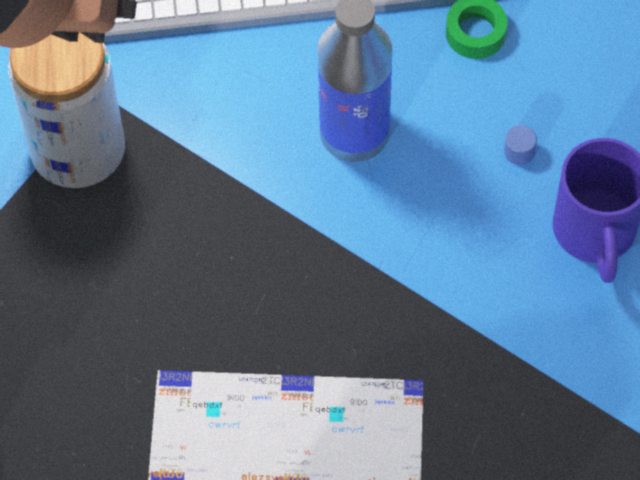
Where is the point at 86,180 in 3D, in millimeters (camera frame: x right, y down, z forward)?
(-191, -49, 1774)

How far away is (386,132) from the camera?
1785 millimetres

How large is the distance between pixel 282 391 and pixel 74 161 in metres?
0.251

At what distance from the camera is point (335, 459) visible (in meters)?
1.678

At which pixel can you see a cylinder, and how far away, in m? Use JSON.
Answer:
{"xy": [520, 145], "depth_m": 1.777}

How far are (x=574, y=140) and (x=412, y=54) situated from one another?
0.519ft

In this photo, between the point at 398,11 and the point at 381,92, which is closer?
the point at 381,92

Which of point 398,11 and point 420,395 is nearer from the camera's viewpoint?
point 420,395

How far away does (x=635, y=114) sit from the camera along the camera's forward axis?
1.814 m

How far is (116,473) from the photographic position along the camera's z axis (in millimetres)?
1675

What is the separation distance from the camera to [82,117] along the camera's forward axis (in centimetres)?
168.7

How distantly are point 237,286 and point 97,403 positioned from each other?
0.148 metres

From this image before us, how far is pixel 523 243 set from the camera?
5.778 feet

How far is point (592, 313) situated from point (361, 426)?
209mm

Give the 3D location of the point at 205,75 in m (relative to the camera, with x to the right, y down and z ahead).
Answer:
(-0.097, -0.140, 1.837)

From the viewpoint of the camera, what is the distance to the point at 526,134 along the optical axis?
178.1 cm

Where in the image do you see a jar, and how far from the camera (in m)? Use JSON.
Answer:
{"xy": [68, 109], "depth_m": 1.670}

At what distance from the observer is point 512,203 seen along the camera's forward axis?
1.778 meters
